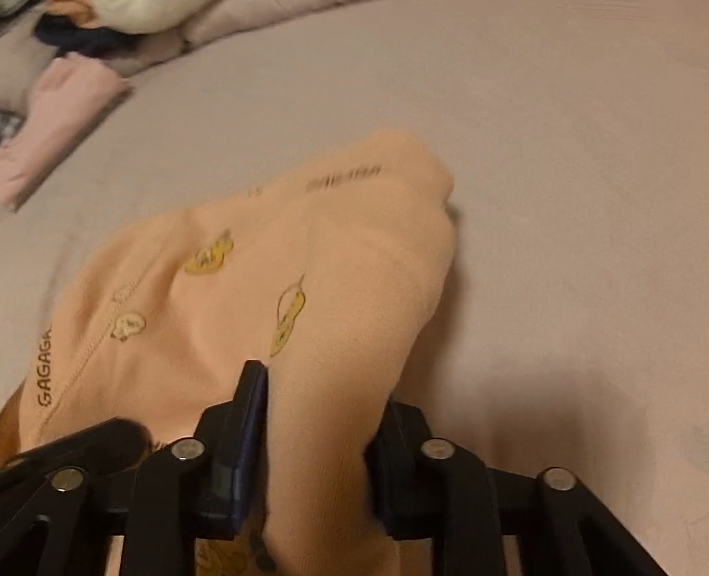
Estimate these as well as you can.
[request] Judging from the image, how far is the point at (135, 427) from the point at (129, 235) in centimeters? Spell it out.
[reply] ten centimetres
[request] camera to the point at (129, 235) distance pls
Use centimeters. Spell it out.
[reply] eighteen centimetres
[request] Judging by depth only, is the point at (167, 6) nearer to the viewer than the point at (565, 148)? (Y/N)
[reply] N
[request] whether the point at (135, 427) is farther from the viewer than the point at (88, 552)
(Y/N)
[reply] Y
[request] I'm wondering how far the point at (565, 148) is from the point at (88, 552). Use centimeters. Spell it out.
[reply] twenty-six centimetres
